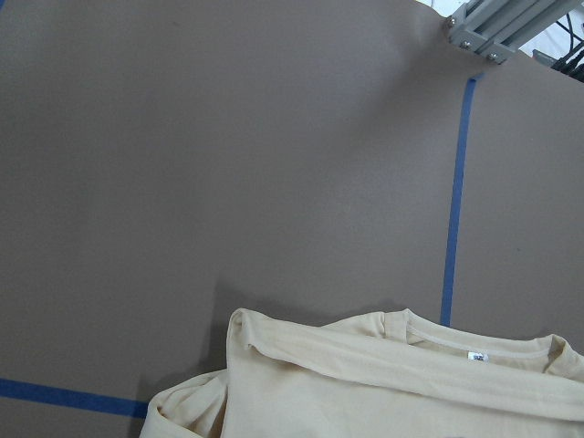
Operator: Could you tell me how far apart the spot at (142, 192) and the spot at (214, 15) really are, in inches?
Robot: 6.4 inches
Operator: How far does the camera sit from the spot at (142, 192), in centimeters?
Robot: 30.5 centimeters
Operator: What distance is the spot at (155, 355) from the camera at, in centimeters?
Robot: 28.6 centimeters
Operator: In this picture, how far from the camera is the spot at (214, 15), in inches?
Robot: 13.8 inches
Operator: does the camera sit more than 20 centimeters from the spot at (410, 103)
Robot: yes
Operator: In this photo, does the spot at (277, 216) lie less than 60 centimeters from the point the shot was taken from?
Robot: yes
